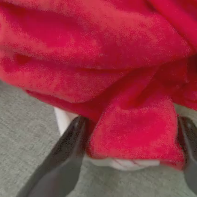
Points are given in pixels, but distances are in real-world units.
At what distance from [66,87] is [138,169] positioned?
1.99 inches

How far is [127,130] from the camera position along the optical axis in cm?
9.4

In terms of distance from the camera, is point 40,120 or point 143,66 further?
point 40,120

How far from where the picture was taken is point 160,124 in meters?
0.093

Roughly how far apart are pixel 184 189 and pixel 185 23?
0.070 metres

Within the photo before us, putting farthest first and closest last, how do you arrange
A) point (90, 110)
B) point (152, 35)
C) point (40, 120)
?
1. point (40, 120)
2. point (90, 110)
3. point (152, 35)

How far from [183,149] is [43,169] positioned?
2.07 inches

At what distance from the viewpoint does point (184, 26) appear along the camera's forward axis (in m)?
0.076

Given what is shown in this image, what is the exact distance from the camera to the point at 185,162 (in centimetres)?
8.6

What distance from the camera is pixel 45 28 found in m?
0.071

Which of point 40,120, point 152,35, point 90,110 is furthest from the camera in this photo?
point 40,120

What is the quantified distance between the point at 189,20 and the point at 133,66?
0.025 metres

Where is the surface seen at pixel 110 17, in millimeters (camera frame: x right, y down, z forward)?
(4, -24, 70)

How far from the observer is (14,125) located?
12.2 cm

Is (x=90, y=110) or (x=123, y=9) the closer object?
(x=123, y=9)

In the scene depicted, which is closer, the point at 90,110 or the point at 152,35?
the point at 152,35

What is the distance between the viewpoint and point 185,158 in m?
0.086

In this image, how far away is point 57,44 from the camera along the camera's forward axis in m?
0.071

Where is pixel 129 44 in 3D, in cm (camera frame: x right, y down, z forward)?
(1.0, -1.7, 7.3)

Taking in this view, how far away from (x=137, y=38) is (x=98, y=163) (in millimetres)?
60

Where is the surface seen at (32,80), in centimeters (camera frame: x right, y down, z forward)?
(-2.2, -0.6, 8.1)

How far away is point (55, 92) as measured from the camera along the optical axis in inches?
3.25
